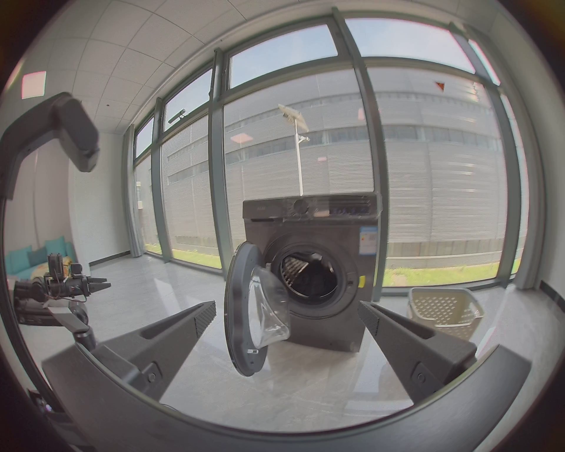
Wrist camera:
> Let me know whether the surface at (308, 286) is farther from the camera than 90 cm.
no
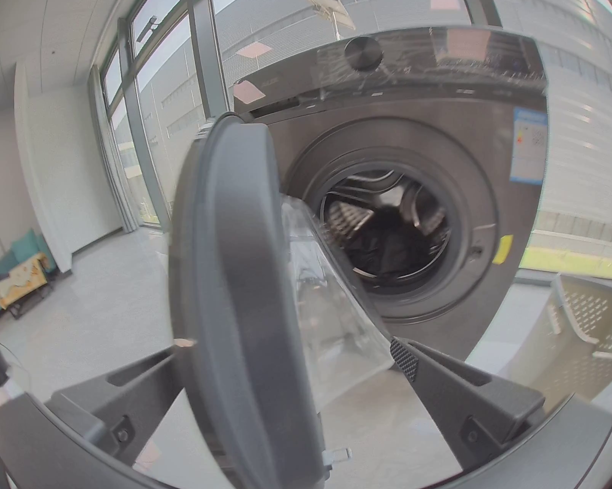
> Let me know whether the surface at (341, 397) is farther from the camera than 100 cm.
no
